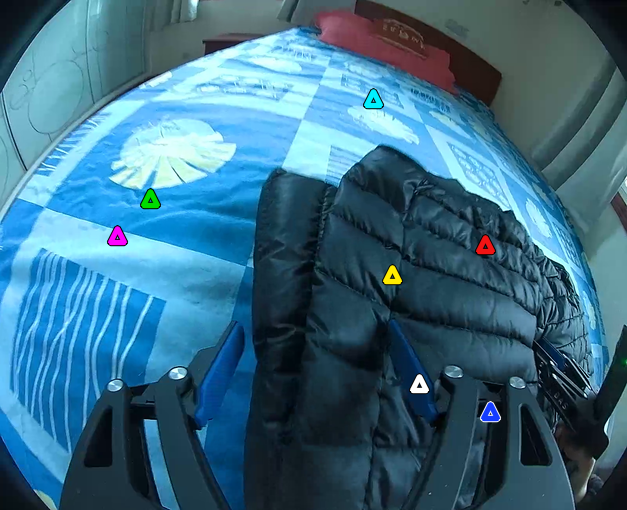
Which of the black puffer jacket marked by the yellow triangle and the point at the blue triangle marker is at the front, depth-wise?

The point at the blue triangle marker

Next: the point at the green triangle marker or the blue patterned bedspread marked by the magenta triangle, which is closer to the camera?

The blue patterned bedspread marked by the magenta triangle

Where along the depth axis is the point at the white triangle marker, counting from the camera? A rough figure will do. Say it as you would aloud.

Seven centimetres

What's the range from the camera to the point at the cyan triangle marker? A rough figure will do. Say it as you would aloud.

Forty-two centimetres

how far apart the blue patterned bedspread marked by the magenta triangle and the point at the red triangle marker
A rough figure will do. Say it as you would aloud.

Thirty centimetres

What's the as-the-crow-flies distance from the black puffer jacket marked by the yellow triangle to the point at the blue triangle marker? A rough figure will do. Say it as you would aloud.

Nine centimetres

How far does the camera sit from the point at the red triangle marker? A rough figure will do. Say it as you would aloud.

Seventeen centimetres

